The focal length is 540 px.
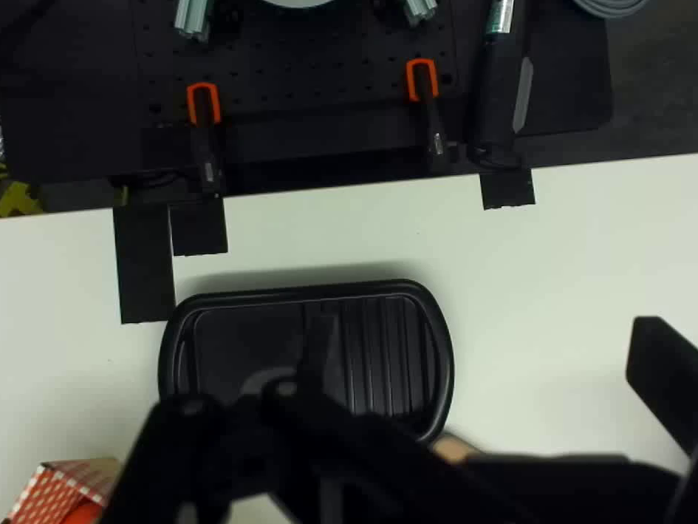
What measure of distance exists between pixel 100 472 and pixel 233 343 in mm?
145

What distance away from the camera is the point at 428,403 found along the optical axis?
49.1cm

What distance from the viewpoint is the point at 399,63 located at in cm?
52.5

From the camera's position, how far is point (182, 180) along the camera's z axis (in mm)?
558

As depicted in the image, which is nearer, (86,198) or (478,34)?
(478,34)

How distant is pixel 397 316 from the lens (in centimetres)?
50.2

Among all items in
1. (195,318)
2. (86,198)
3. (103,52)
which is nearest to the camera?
(195,318)

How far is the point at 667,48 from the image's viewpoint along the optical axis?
1286 millimetres

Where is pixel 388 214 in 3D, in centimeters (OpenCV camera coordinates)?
(3.8, -4.4, 50.7)

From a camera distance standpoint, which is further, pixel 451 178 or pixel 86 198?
pixel 86 198

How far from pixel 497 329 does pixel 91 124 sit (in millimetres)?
434

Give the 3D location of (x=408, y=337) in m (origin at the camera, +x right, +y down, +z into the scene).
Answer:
(0.056, 0.070, 0.501)

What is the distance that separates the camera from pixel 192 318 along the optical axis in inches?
19.28

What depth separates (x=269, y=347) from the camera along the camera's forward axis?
0.504 metres

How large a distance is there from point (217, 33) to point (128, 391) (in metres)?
0.344

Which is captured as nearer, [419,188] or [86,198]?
[419,188]

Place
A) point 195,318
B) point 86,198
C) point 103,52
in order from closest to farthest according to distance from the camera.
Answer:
point 195,318 < point 103,52 < point 86,198

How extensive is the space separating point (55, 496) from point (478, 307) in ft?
1.273

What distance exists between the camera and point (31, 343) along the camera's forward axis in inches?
19.92

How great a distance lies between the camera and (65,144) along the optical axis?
535 millimetres

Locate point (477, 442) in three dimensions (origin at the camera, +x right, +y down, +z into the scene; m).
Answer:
(0.122, 0.170, 0.506)

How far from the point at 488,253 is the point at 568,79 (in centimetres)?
19.6

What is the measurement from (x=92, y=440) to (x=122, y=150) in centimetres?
27.2
